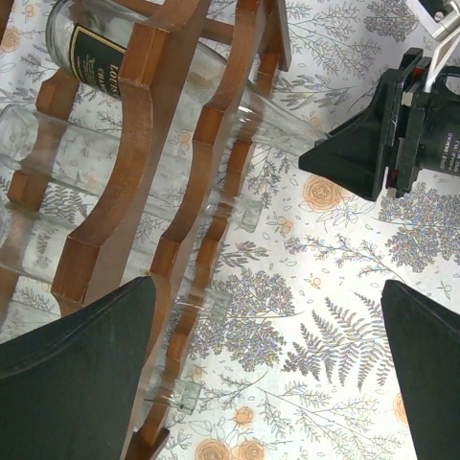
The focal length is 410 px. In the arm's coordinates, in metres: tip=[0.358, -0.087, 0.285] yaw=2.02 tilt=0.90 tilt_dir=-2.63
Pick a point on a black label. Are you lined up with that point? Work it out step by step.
Black label: pixel (95, 53)
Spot straight below the gripper: (294, 259)
Offset right in the picture ~ -0.160 m
Offset up in the picture ~ 0.170 m
Picture right, in the arm's axes = (cos(yaw), sin(yaw)) = (cos(2.02), sin(2.02)) = (-0.434, 0.901)
Picture up, in the arm's axes = (-sin(yaw), cos(yaw)) = (-0.901, -0.434)
Move = offset right * picture right + offset up * picture up = -0.160 * (-0.434, 0.901) + 0.170 * (-0.901, -0.434) = (-0.084, -0.218) m
New position = tip + move = (0.358, -0.087) + (-0.084, -0.218) = (0.274, -0.305) m
Length of the move = sqrt((-0.084)**2 + (-0.218)**2) = 0.234 m
Lined up (within 0.02 m)? 0.234 >= 0.02, so no
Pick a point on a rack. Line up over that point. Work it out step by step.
Rack: pixel (165, 37)
Spot straight below the gripper: (294, 259)
Offset right in the picture ~ -0.048 m
Offset up in the picture ~ 0.104 m
Picture right, in the arm's axes = (cos(yaw), sin(yaw)) = (cos(2.02), sin(2.02)) = (-0.434, 0.901)
Picture up, in the arm's axes = (-sin(yaw), cos(yaw)) = (-0.901, -0.434)
Move = offset right * picture right + offset up * picture up = -0.048 * (-0.434, 0.901) + 0.104 * (-0.901, -0.434) = (-0.073, -0.088) m
New position = tip + move = (0.358, -0.087) + (-0.073, -0.088) = (0.285, -0.175) m
Length of the move = sqrt((-0.073)**2 + (-0.088)**2) = 0.114 m
Lined up before moving (within 0.02 m)? 0.114 >= 0.02, so no
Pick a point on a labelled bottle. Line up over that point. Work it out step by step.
Labelled bottle: pixel (72, 157)
Spot straight below the gripper: (294, 259)
Offset right in the picture ~ -0.221 m
Offset up in the picture ~ 0.101 m
Picture right, in the arm's axes = (cos(yaw), sin(yaw)) = (cos(2.02), sin(2.02)) = (-0.434, 0.901)
Picture up, in the arm's axes = (-sin(yaw), cos(yaw)) = (-0.901, -0.434)
Move = offset right * picture right + offset up * picture up = -0.221 * (-0.434, 0.901) + 0.101 * (-0.901, -0.434) = (0.005, -0.243) m
New position = tip + move = (0.358, -0.087) + (0.005, -0.243) = (0.363, -0.330) m
Length of the move = sqrt(0.005**2 + (-0.243)**2) = 0.243 m
Lined up before moving (within 0.02 m)? 0.243 >= 0.02, so no
